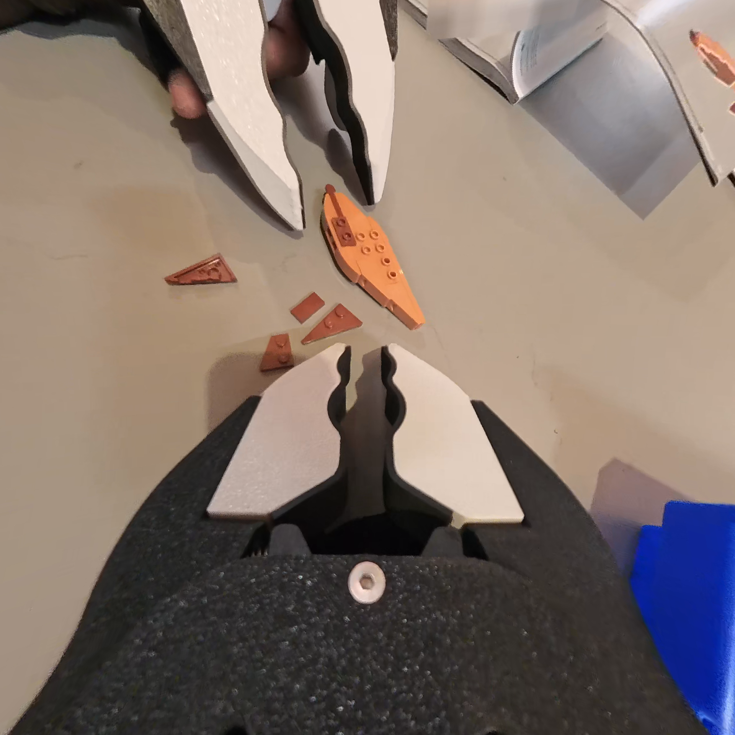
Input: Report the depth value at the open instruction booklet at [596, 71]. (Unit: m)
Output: approximately 0.234 meters
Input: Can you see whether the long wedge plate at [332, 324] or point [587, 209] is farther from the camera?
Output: point [587, 209]
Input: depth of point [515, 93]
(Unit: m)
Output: approximately 0.206 meters
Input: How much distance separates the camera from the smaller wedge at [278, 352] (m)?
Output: approximately 0.146 meters
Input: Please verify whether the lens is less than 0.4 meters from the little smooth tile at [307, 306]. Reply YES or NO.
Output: YES
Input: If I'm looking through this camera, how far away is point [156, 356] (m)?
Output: approximately 0.140 meters
